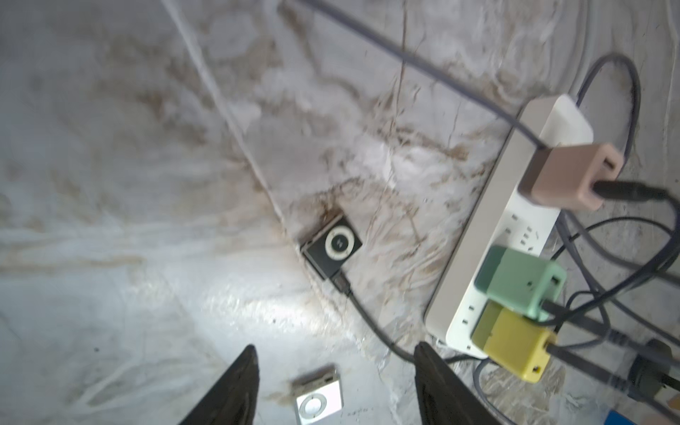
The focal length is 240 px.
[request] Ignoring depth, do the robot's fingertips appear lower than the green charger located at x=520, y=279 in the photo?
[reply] yes
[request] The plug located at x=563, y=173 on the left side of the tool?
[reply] no
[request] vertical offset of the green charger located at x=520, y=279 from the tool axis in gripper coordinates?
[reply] down by 1.4 in
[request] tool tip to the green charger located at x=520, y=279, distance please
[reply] ~6.9 in
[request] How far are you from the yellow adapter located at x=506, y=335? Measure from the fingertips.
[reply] ~7.4 in
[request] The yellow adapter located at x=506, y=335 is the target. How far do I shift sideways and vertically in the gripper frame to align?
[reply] right by 5.8 in; down by 3.4 in
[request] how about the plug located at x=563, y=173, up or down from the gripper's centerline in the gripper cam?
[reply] up
